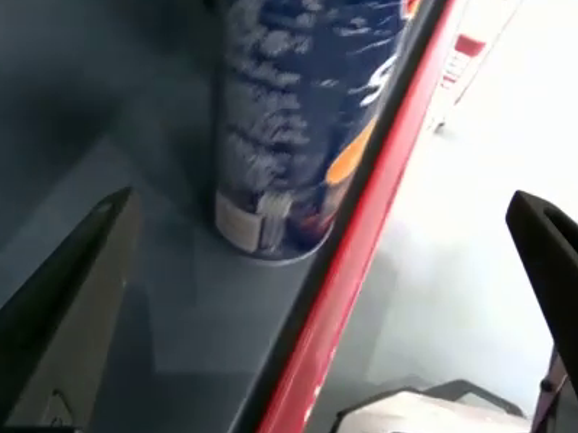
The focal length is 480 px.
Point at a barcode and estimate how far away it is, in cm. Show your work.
Location: (236, 223)
Edge pixels: (216, 212), (258, 238)
Size in pixels = sqrt((258 - 216)^2 + (238 - 212)^2) = 49 px
True size: about 2.4 cm
Depth = focal length * true size / size in pixels = 480 * 2.4 / 49 = 23.5 cm
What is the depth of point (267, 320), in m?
0.226
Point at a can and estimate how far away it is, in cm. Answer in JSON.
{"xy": [316, 10], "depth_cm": 11.9}
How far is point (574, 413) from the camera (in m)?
0.401
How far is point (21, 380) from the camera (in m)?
0.071
